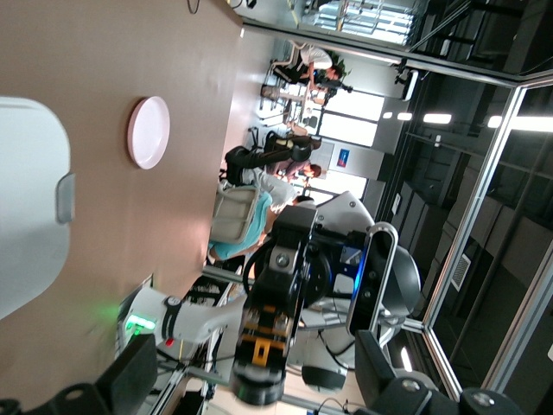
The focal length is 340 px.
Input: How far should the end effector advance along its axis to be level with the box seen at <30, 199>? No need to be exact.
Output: 20 centimeters
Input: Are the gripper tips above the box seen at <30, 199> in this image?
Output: No
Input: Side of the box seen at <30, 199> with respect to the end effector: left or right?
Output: Left
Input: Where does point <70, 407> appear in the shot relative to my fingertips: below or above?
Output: Below
